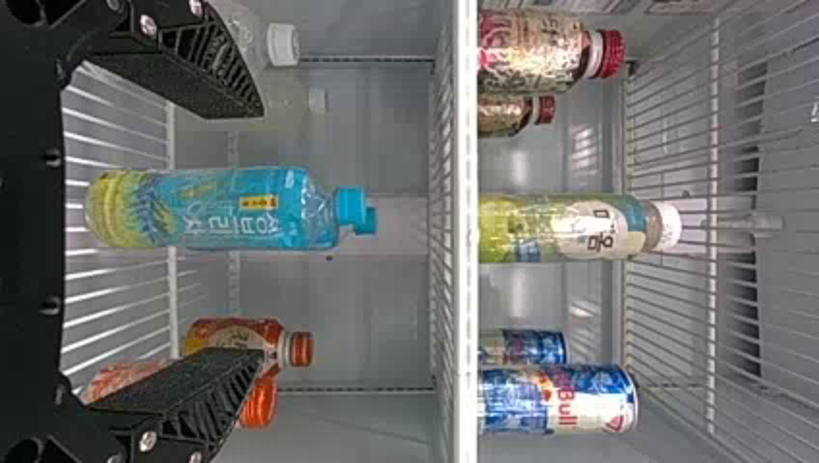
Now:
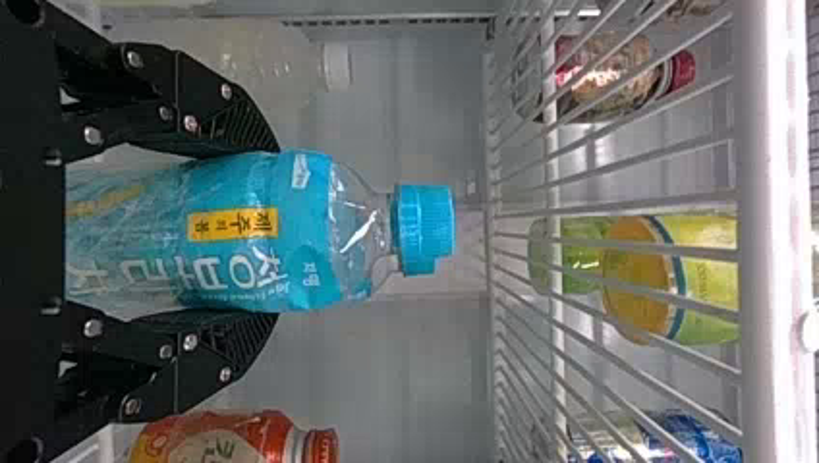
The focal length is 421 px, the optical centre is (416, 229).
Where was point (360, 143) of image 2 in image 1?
[339, 146]
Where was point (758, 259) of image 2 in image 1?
[455, 210]
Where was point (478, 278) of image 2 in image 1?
[422, 246]
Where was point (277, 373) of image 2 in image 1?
[276, 309]
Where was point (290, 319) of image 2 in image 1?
[287, 271]
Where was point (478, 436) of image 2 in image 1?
[419, 359]
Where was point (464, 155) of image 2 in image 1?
[415, 156]
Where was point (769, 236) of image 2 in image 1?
[458, 201]
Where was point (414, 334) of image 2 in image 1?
[375, 285]
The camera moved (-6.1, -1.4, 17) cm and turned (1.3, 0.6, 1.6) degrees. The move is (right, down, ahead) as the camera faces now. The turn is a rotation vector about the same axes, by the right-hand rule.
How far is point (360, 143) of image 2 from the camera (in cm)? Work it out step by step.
In image 1: (339, 146)
Lens distortion: small
Corrected for the turn = (339, 146) rotated by (-1.3, -0.6, -1.6) degrees = (333, 158)
Parallax in x = 333 − 360 = -27 px
Pixels from centre = 333 − 416 = -83 px
Depth = (focal length × move right − pixels from centre × move ahead) ÷ parallax = (421 × (-6.1) − (-83) × 17) ÷ (-27) = (-2568.1 − (-1411)) ÷ (-27) = -1157.1 ÷ (-27) = 42.9 cm
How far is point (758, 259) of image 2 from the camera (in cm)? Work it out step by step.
In image 1: (455, 210)
Lens distortion: small
Corrected for the turn = (455, 210) rotated by (-1.3, -0.6, -1.6) degrees = (450, 219)
Parallax in x = 450 − 758 = -308 px
Pixels from centre = 450 − 416 = 34 px
Depth = (focal length × move right − pixels from centre × move ahead) ÷ parallax = (421 × (-6.1) − 34 × 17) ÷ (-308) = (-2568.1 − 578) ÷ (-308) = -3146.1 ÷ (-308) = 10.2 cm
